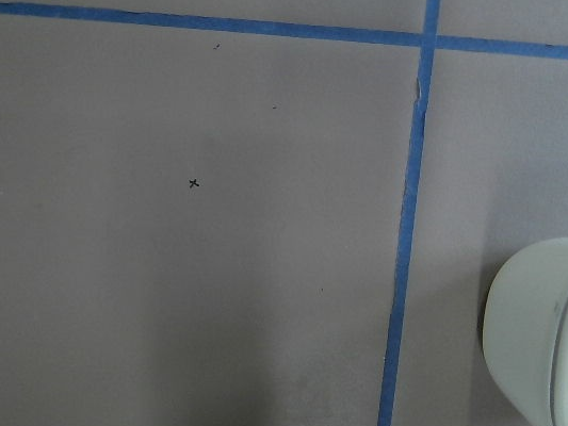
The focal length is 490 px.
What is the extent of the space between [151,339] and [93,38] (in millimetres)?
242

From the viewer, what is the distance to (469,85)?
376 mm

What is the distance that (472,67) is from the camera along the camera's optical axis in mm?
376

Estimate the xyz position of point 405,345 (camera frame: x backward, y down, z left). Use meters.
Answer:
(-0.376, 0.102, -0.093)

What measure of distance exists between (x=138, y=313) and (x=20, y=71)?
215 mm

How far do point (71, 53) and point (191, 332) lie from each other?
24.0 cm

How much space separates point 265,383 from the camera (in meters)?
0.381

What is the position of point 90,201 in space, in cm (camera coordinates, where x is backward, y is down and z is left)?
(-38.9, -0.9, 15.4)

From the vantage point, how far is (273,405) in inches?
14.98

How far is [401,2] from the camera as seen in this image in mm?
380

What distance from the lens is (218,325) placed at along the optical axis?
383mm

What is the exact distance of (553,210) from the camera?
373mm

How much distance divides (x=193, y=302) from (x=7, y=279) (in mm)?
152

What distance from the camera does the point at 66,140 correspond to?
1.279ft

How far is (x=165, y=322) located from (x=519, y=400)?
0.254 m

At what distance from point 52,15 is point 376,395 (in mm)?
393

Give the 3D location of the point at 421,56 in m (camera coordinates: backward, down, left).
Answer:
(-0.378, -0.118, -0.104)

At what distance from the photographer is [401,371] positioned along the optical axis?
376 mm
